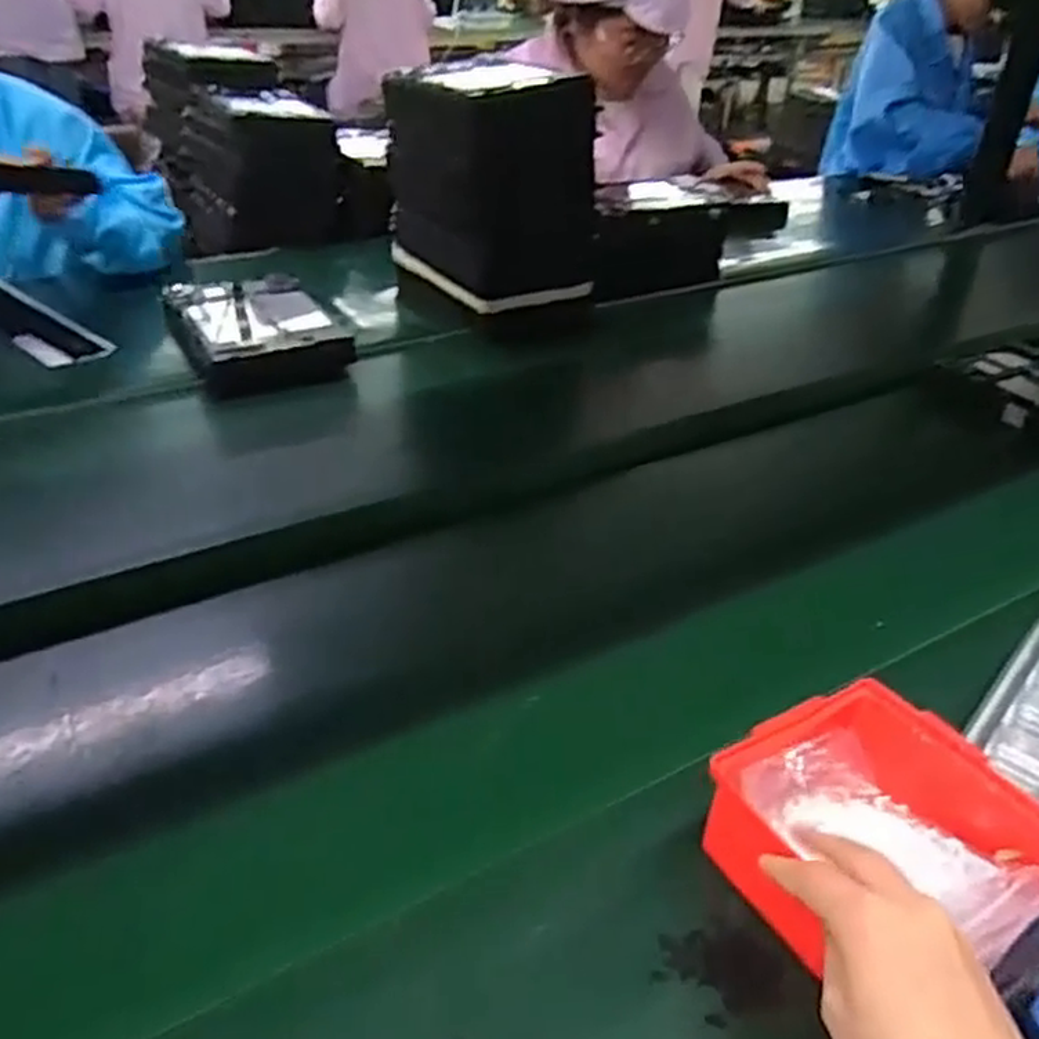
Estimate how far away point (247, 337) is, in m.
0.995
